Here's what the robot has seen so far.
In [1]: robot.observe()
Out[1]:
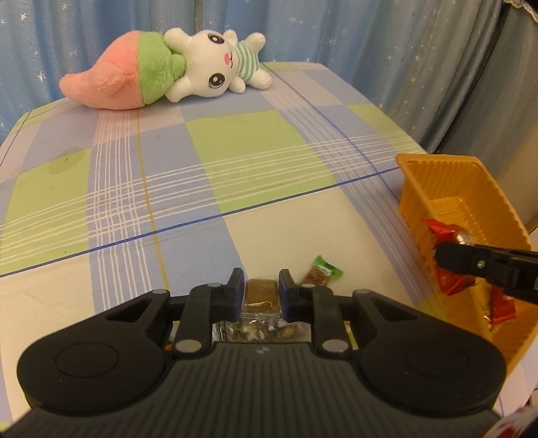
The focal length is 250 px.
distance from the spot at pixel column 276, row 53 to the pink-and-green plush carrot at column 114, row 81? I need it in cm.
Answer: About 46.1 cm
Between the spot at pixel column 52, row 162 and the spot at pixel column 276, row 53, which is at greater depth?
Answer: The spot at pixel column 276, row 53
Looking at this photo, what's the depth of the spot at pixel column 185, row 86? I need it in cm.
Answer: About 35.1 cm
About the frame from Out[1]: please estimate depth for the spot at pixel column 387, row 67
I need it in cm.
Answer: About 66.8 cm
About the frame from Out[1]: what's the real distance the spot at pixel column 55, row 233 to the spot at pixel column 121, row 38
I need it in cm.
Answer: About 31.0 cm
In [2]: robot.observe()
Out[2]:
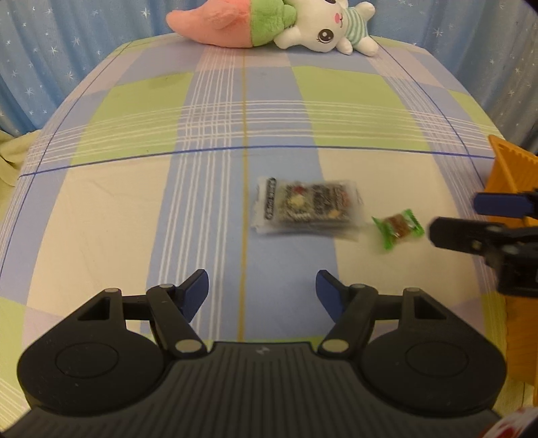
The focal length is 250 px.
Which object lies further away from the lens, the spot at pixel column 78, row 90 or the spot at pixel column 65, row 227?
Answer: The spot at pixel column 78, row 90
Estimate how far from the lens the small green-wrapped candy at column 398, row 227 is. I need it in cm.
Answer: About 18.3 cm
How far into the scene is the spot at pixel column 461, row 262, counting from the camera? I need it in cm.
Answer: About 17.7 cm
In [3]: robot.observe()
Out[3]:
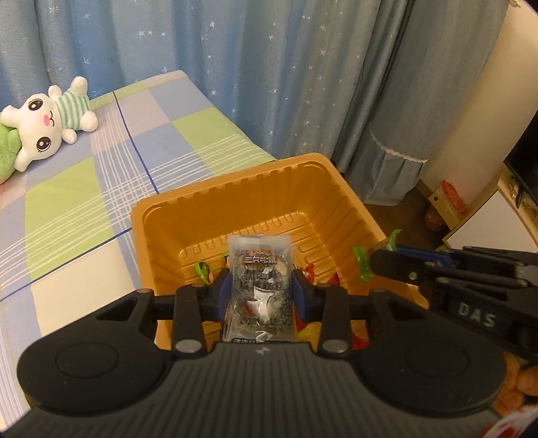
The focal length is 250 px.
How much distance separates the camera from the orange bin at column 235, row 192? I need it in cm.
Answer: About 25.1 cm
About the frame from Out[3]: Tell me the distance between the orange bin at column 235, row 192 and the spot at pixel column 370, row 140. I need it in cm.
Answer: About 107.8 cm
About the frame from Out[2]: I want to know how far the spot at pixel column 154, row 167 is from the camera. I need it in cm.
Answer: About 23.6 cm
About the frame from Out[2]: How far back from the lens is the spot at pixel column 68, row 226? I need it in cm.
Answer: About 20.2 cm
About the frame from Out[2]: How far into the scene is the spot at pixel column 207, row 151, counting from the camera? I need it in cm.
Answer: About 24.4 cm
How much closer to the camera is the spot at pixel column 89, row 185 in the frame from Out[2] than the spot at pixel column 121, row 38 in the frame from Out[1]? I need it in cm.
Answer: 5.3 cm
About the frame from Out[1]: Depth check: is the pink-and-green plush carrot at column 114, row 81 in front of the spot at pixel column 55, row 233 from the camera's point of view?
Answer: Nope
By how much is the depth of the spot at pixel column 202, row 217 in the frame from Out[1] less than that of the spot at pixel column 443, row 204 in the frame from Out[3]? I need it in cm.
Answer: 80.3 cm
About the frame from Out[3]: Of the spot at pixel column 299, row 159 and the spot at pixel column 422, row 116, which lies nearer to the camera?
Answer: The spot at pixel column 299, row 159
